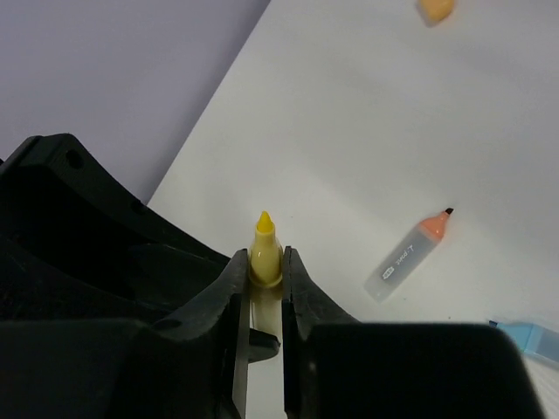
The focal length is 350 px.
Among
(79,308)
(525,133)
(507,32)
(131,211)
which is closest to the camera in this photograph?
(79,308)

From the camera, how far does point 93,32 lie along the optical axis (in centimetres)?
45.3

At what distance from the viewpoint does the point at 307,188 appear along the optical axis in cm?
39.8

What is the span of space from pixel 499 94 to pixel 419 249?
0.482 ft

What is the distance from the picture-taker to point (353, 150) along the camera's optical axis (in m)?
0.370

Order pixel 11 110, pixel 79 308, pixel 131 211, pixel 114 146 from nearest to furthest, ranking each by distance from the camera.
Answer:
pixel 79 308 < pixel 131 211 < pixel 11 110 < pixel 114 146

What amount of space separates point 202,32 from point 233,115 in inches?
5.48

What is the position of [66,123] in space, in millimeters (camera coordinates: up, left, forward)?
(130, 314, 501)

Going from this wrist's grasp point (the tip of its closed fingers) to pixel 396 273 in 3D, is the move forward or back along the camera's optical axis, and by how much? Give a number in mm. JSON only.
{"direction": "forward", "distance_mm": 152}

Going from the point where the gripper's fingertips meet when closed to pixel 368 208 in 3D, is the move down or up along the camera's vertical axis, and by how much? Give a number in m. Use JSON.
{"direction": "up", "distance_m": 0.023}

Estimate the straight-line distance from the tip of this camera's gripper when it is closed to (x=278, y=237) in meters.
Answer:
0.261

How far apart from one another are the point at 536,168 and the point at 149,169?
0.563 meters

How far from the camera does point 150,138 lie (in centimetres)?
58.4

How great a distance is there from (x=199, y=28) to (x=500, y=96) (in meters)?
0.425

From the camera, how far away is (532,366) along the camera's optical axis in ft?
0.778

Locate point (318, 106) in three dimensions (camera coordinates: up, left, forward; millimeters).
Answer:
(127, -45, 414)

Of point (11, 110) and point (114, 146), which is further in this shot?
point (114, 146)

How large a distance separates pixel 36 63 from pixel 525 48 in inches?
21.44

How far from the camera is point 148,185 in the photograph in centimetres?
63.6

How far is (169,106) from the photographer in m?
0.568

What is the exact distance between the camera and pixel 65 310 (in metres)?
0.109

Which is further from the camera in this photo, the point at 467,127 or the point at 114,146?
the point at 114,146

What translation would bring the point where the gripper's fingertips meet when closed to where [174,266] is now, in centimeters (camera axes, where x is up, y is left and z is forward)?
(-0.6, 4.4, 1.0)

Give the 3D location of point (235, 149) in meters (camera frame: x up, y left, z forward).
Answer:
(0.090, 0.066, 0.498)

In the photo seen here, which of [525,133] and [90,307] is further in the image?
[525,133]

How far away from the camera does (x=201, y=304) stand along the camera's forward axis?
0.290 ft

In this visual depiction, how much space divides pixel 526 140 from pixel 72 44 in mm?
527
